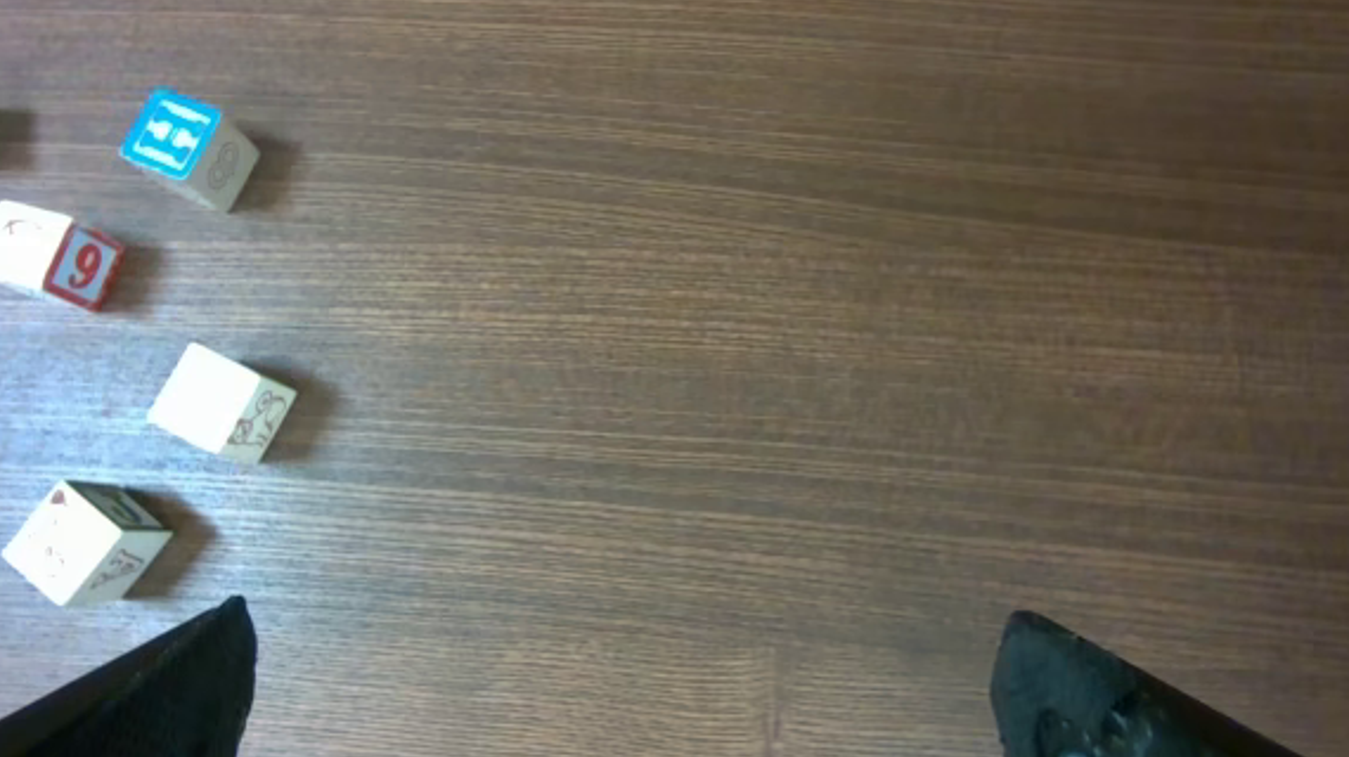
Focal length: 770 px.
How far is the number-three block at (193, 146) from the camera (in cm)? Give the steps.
True size ≈ 3.4 cm
Edges: (171, 185), (216, 108)
Size in the image = √((216 - 171)² + (185 - 108)²) = 89 px
Distance = focal length × true size / size in the image = 770 × 3.4 / 89 = 29.4 cm
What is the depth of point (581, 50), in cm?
32.4
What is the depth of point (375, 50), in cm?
32.8
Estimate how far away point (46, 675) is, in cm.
27.0
